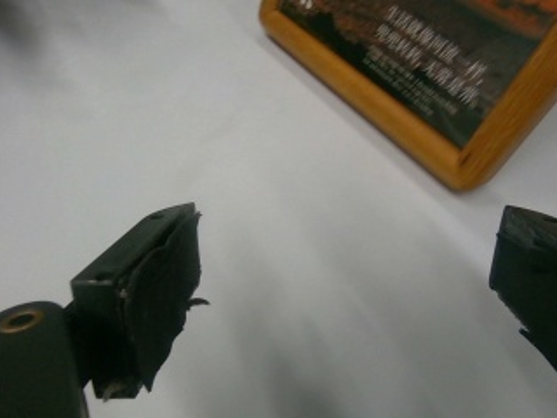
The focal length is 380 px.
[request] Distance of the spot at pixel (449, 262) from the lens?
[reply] Depth: 15.1 centimeters.
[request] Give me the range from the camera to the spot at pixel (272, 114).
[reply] Roughly 20.5 centimeters from the viewpoint.
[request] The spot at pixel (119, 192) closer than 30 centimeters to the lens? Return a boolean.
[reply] true
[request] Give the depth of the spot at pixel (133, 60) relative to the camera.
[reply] It's 23.6 centimeters away.
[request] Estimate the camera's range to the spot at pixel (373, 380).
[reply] Looks like 12.7 centimeters.
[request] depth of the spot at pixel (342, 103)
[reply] 20.8 centimeters or so.
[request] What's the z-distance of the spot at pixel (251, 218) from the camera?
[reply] That's 16.7 centimeters.
